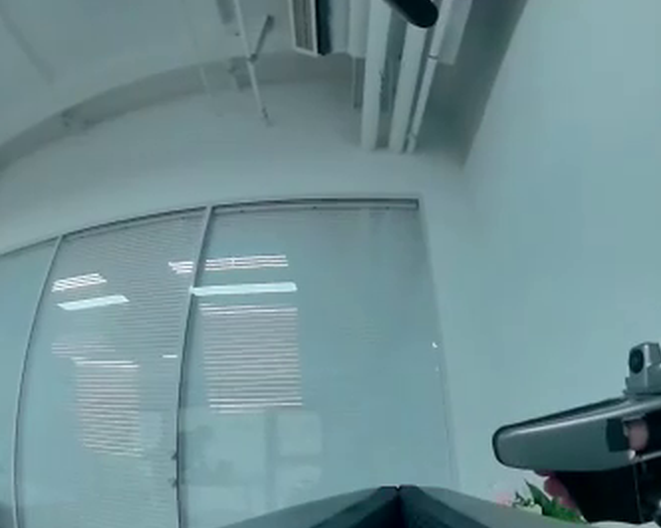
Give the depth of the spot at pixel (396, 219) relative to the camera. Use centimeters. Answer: The camera is 151.1 centimeters from the spot at pixel (396, 219).
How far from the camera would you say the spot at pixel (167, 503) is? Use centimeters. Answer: It's 91.4 centimeters away.
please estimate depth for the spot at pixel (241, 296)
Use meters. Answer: The depth is 1.351 meters.
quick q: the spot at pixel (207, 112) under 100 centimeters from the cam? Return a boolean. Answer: False
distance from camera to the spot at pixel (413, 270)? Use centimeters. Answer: 135.0 centimeters.
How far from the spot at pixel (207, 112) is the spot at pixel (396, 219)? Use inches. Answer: 62.0 inches
